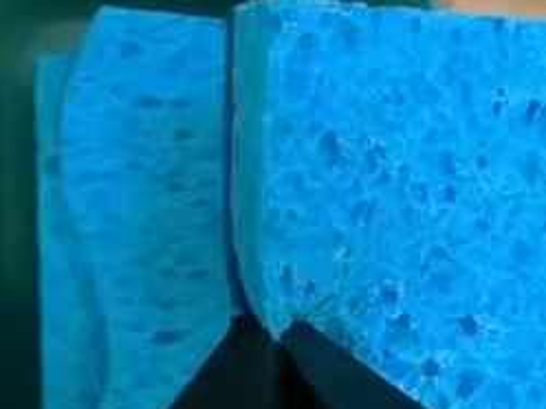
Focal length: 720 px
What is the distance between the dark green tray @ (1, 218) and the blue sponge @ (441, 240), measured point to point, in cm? ~11.7 cm
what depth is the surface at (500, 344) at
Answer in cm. Somewhere near 10.9 cm.
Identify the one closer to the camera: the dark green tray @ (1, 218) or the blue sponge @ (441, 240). The blue sponge is closest.
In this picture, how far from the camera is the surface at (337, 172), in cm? About 10.1 cm from the camera.
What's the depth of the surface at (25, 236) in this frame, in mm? About 177 mm from the camera.
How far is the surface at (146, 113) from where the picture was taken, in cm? 12.7 cm from the camera.
